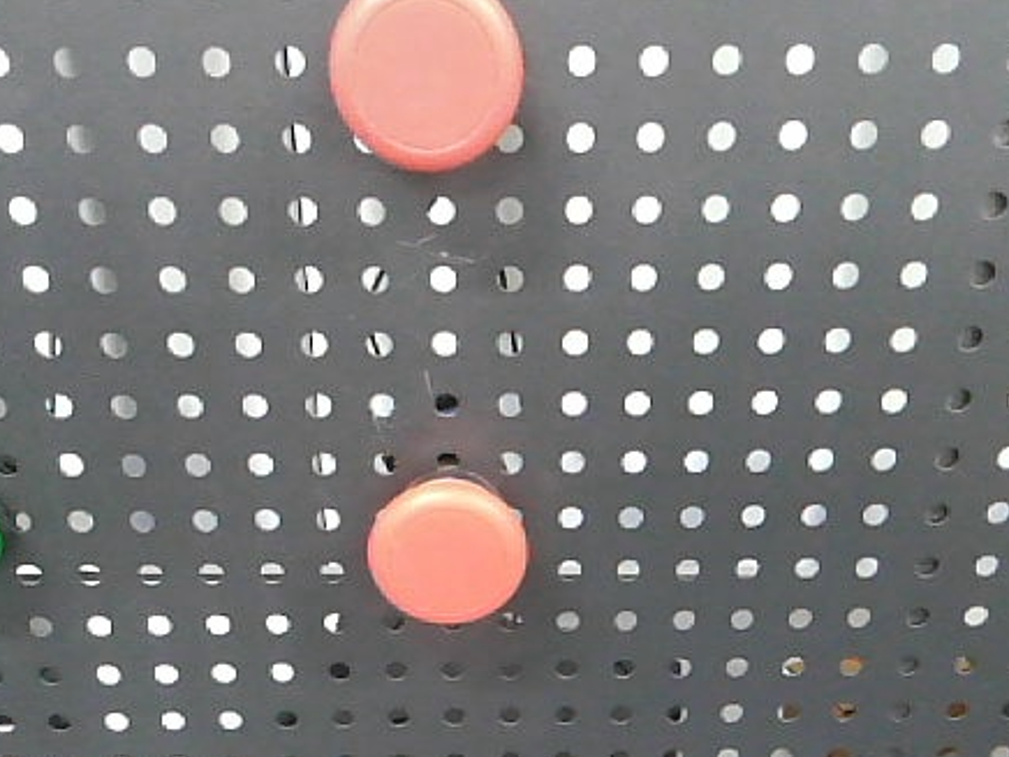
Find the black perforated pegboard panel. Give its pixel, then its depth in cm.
(852, 371), 28.0 cm
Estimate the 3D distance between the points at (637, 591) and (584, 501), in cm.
3.0
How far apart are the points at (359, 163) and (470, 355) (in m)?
0.051
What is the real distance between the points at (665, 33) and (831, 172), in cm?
4.9
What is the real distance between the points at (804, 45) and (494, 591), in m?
0.142
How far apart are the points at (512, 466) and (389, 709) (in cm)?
8.2
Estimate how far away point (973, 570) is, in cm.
30.7
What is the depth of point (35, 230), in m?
0.263
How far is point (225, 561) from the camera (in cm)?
29.9
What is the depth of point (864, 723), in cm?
32.7
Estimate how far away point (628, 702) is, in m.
0.322
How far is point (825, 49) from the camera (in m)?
0.249
